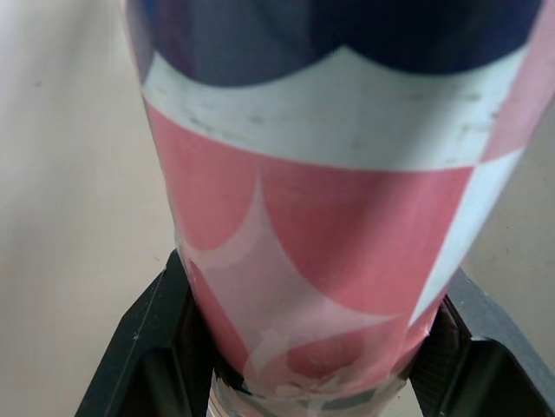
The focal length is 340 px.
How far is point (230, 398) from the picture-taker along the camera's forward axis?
71mm

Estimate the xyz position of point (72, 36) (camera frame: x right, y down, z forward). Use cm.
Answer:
(-12.0, -9.9, 19.3)

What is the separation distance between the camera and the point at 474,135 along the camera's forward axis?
52mm

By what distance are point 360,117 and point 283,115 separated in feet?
0.03

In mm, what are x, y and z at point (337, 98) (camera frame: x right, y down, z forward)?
(7, -14, 43)

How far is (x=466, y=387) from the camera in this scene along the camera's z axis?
6.2cm

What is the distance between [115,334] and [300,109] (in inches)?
2.02

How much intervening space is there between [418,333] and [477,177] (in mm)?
30

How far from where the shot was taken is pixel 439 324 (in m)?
0.06

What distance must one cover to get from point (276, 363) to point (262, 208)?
2.7cm

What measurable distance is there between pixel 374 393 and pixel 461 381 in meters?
0.02

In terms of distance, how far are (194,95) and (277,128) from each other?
1.3cm

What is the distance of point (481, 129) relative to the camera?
0.05 meters

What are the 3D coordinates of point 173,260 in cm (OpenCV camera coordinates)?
(-2.2, 1.1, 7.2)

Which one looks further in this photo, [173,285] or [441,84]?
[173,285]

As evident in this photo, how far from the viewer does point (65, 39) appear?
0.19 m

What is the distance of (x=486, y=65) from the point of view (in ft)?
0.15

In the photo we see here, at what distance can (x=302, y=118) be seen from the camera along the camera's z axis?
0.146ft

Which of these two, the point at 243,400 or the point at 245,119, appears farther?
the point at 243,400

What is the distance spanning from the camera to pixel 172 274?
6.8cm
